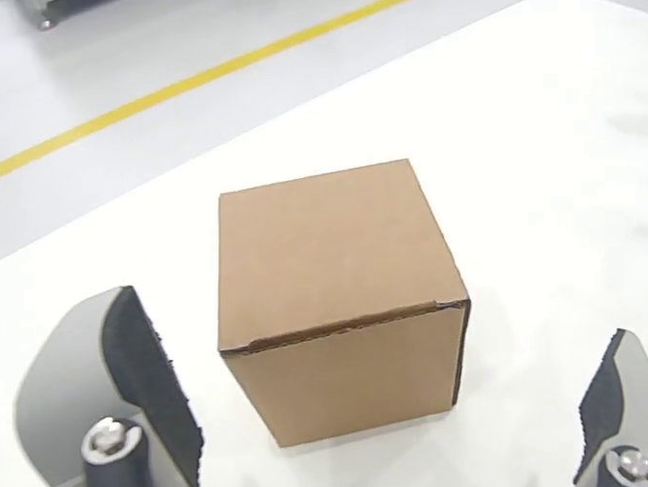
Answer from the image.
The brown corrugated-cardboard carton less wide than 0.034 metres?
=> nope
